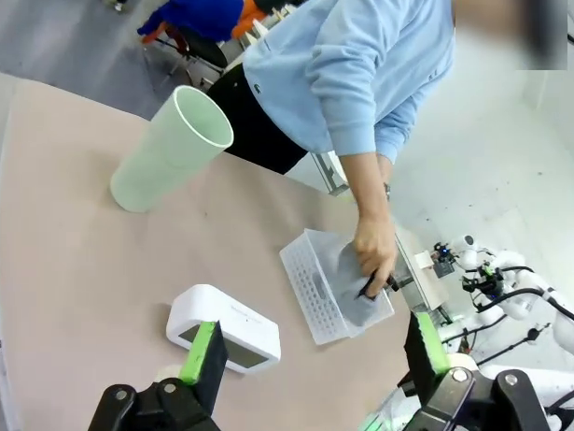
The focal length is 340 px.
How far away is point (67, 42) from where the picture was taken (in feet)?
5.167

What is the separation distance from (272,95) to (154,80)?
1793mm

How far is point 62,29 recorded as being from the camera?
157.4 cm

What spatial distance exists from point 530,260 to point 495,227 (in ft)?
1.638

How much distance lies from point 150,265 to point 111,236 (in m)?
0.061

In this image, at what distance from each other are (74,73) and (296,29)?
5.068 ft

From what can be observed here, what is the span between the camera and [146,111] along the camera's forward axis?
6.260 feet

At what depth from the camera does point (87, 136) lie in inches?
15.94

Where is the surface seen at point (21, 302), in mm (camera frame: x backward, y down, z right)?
(-239, 79, -249)

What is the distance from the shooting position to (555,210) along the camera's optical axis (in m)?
2.540

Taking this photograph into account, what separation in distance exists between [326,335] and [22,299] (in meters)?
0.476

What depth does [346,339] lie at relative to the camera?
673 mm

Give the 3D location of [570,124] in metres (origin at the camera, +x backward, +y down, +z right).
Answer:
(-2.238, -0.850, 2.601)

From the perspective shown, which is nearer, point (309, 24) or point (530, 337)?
point (309, 24)

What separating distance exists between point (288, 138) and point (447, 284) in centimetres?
249.6

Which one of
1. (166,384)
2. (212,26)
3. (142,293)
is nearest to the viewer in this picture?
(166,384)

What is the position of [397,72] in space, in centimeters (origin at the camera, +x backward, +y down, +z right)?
(-70.3, -32.9, 25.2)

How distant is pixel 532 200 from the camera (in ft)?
8.873

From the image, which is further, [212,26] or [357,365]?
[212,26]

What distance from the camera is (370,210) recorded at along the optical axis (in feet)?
2.000

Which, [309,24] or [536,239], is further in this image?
[536,239]

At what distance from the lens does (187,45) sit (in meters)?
2.024

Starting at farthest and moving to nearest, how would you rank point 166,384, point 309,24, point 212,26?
point 212,26, point 309,24, point 166,384
